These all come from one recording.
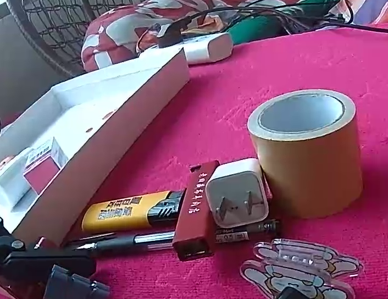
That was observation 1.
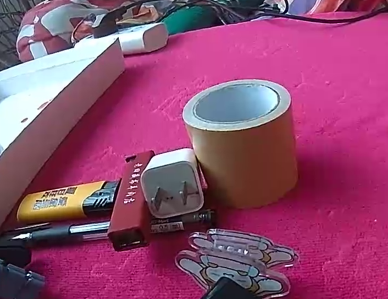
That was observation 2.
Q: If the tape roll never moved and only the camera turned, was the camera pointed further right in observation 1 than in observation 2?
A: no
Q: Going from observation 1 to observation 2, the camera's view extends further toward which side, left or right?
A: right
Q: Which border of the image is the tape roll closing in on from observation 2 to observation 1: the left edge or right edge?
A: right edge
